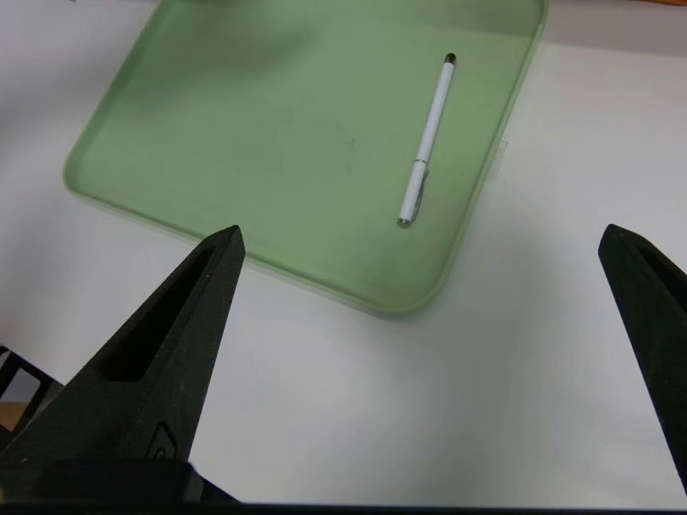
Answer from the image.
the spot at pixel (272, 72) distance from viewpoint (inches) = 16.1
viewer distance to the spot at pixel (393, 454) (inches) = 10.6
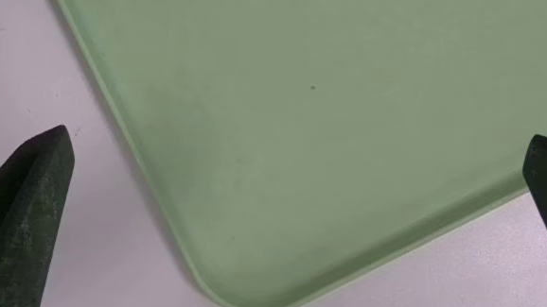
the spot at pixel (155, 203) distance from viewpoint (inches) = 11.3
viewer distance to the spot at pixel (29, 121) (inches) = 11.3
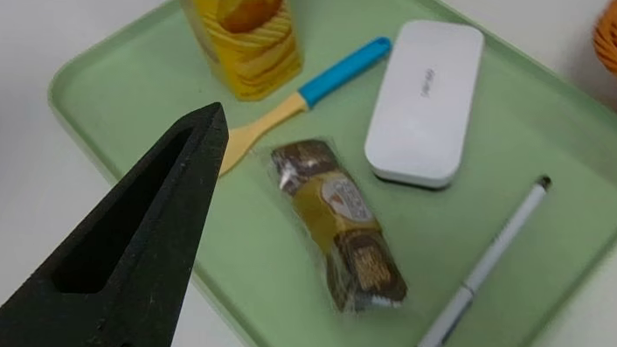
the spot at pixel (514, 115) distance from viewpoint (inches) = 14.8
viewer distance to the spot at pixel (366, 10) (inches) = 17.8
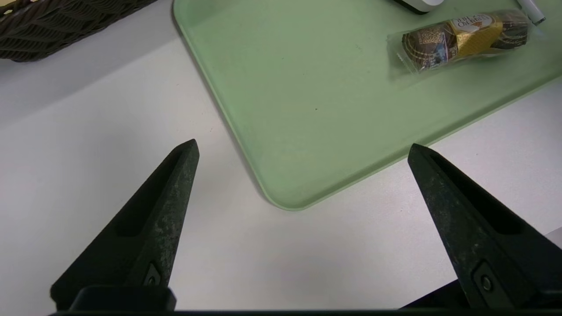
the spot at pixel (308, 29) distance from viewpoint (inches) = 11.8
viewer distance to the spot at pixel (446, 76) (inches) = 11.7
